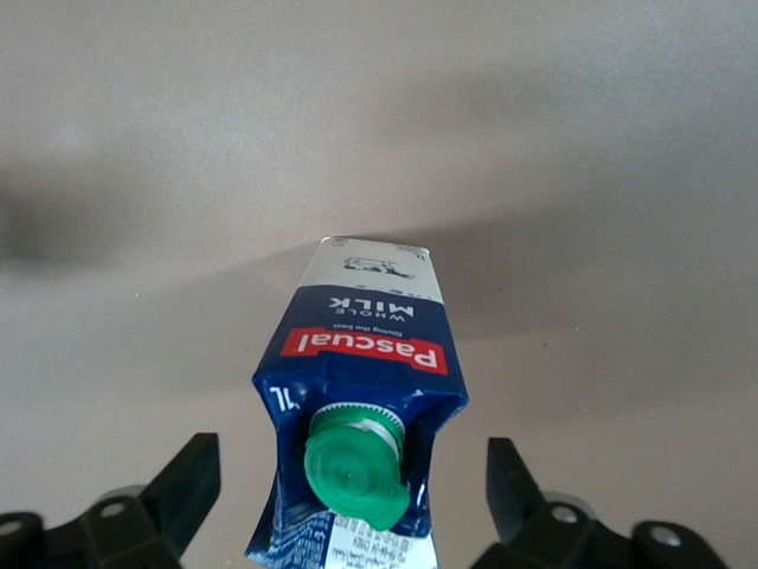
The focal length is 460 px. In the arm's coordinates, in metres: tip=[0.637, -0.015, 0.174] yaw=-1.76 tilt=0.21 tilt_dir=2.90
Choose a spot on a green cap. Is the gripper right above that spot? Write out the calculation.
Green cap: pixel (354, 473)
Spot straight below the gripper: (353, 463)
Offset right in the image ≈ 0.002 m
Offset up in the image ≈ 0.016 m, after correcting for the viewing angle (in raw pixels, the point is below the landing spot)
Image right, in the arm's axes = (cos(yaw), sin(yaw)) = (cos(-1.76), sin(-1.76)) = (-0.188, -0.982)
Image up, in the arm's axes = (-sin(yaw), cos(yaw)) = (0.982, -0.188)
Move = offset right * image right + offset up * image up = 0.002 * (-0.188, -0.982) + 0.016 * (0.982, -0.188) = (0.015, -0.005) m
New position = tip + move = (0.637, -0.015) + (0.015, -0.005) = (0.652, -0.020) m
Distance to move = sqrt(0.015^2 + (-0.005)^2) = 0.016 m
Lined up (within 0.02 m)? 0.016 < 0.02, so yes
